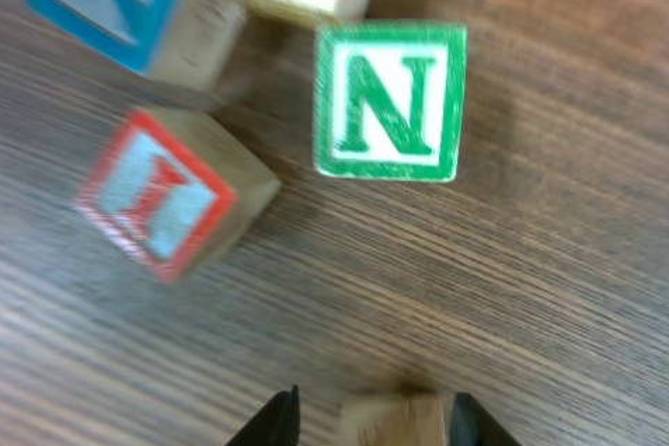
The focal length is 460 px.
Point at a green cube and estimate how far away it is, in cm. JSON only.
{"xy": [389, 63], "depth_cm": 8.9}
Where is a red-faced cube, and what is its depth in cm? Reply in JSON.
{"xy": [177, 191], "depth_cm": 10.2}
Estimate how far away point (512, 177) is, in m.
0.120
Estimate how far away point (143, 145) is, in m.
0.101
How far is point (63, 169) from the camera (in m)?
0.137
